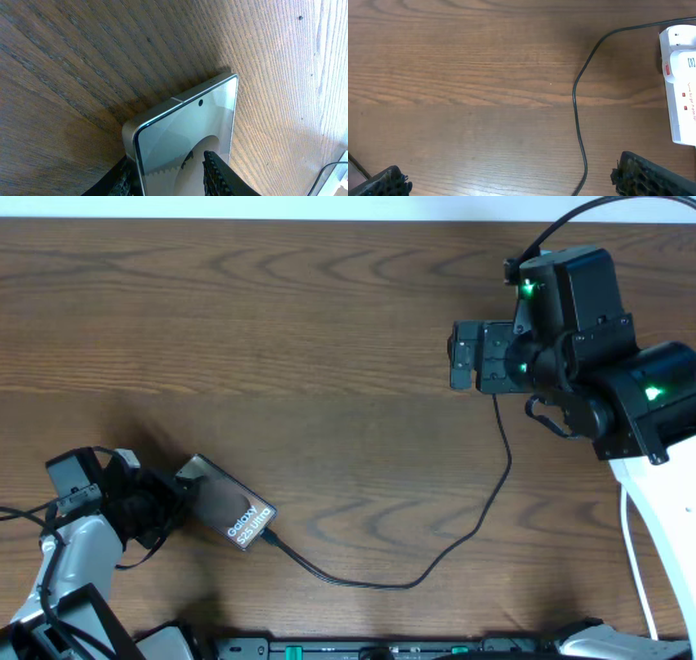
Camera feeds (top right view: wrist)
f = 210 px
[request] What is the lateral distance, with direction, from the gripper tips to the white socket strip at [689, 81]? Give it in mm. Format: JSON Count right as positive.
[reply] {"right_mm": 294}
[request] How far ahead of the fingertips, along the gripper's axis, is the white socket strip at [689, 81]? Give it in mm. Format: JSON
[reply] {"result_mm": 247}
